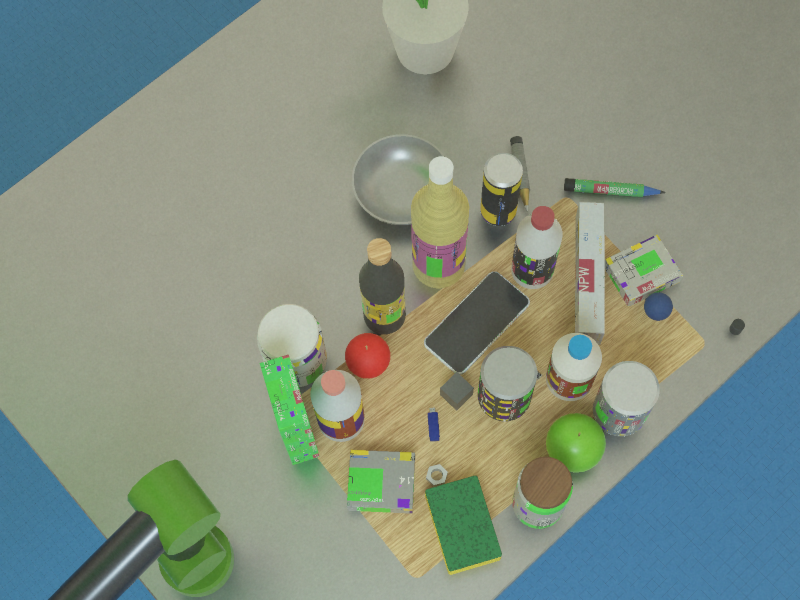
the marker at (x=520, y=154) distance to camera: 6 ft
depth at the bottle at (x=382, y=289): 5 ft
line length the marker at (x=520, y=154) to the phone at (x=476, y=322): 1 ft
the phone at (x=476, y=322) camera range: 6 ft
